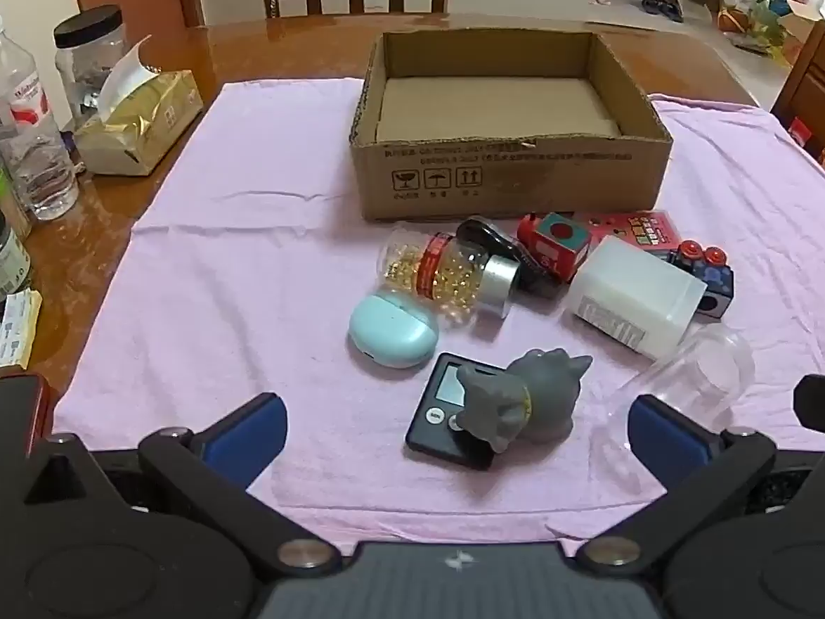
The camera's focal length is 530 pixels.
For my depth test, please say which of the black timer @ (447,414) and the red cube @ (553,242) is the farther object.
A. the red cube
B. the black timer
A
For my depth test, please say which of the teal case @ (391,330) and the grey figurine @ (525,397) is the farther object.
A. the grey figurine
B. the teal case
B
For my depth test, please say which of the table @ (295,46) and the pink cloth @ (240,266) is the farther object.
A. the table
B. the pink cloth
A
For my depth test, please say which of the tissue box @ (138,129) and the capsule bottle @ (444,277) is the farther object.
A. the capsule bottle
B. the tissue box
B
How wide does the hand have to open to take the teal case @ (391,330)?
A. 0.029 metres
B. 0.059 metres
B
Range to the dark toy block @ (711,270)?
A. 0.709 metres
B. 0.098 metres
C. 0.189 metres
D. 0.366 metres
D
